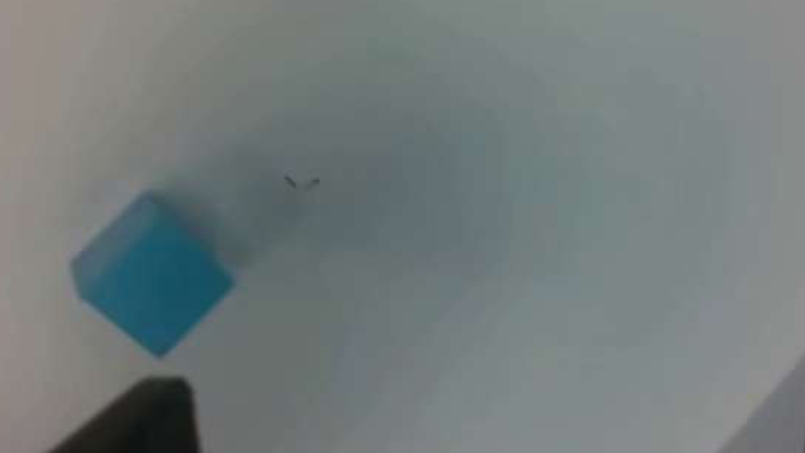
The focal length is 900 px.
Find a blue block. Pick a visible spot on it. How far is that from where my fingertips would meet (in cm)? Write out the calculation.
Where the fingertips would meet: pixel (483, 406), depth ≈ 12.0 cm
Blue block: pixel (143, 272), depth ≈ 33.4 cm
Forward = object depth − fingertip depth = 33.4 − 12.0 = 21.4 cm
Right of the fingertips ≈ -12.1 cm
Down from the fingertips ≈ 0.4 cm
Total distance = √(forward² + right² + down²) = √(21.4² + (-12.1)² + 0.4²) = 24.6 cm
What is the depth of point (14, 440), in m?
0.367
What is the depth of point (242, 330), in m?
0.400
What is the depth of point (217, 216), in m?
0.384
